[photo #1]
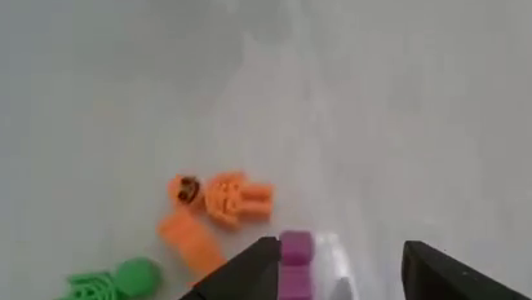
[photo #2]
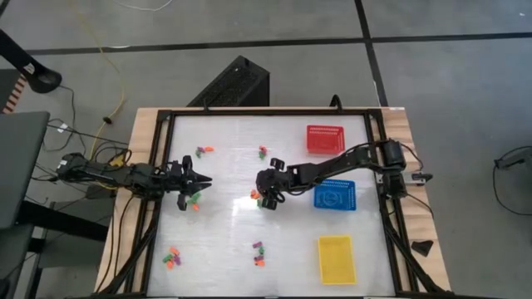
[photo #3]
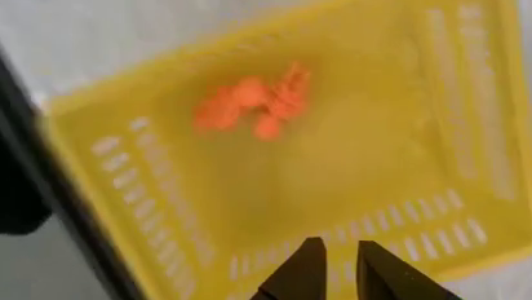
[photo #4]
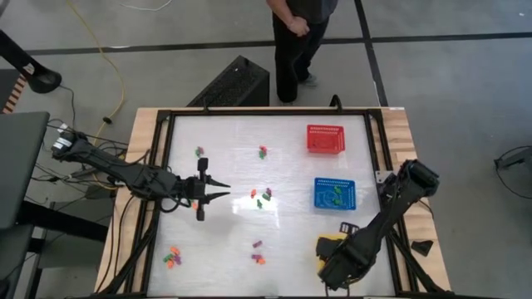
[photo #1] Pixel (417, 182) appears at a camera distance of 151 millimetres.
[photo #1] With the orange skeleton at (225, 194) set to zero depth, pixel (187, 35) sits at 36 millimetres.
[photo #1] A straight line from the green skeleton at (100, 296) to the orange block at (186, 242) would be 28 millimetres long.
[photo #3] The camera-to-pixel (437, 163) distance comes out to 181 millimetres.
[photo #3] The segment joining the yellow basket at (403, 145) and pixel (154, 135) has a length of 107 millimetres.
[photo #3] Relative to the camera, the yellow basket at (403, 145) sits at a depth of 181 millimetres.
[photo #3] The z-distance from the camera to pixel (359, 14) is 163 millimetres.
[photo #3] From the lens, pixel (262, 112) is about 183 millimetres away.
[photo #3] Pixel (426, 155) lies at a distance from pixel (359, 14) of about 67 millimetres.
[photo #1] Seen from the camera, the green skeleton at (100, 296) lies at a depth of 122 millimetres.
